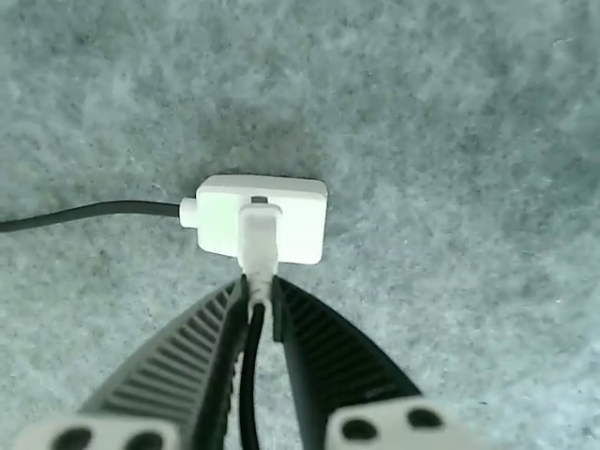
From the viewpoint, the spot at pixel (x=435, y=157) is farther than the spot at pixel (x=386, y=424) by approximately 93 mm.
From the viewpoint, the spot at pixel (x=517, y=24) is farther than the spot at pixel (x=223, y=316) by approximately 37 mm.
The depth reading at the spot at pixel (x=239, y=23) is 159 mm.
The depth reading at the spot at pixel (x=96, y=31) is 166 mm.
